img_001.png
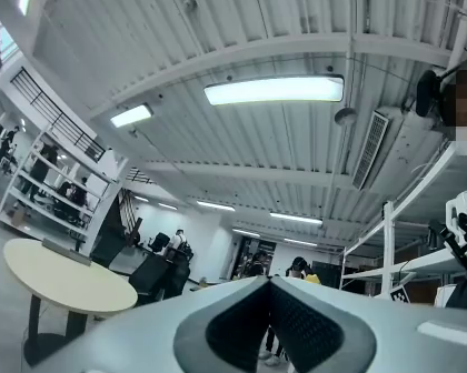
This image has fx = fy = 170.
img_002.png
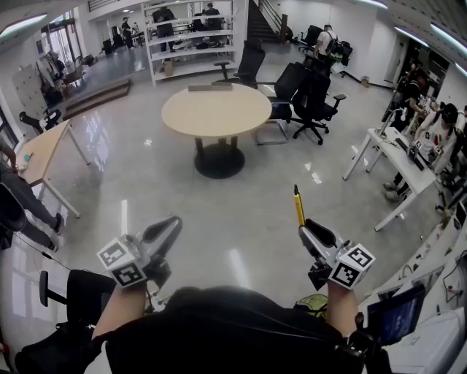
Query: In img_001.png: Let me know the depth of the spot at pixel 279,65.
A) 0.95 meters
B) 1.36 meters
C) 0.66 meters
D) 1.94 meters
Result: B) 1.36 meters
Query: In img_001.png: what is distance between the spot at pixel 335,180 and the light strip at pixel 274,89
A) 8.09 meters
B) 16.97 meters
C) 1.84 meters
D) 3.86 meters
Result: C) 1.84 meters
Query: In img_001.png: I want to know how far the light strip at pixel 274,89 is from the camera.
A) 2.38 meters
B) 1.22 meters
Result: B) 1.22 meters
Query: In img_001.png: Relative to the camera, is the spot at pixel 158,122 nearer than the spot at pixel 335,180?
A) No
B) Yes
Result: A) No
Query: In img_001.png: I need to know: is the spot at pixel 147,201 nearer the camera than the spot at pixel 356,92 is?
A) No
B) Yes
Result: A) No
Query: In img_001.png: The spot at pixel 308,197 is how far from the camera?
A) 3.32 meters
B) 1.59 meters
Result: A) 3.32 meters
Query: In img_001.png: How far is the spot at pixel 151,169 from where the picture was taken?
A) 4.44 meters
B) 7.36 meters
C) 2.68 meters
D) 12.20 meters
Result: A) 4.44 meters
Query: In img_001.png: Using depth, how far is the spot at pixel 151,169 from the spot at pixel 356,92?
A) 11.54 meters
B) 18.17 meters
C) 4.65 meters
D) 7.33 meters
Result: C) 4.65 meters
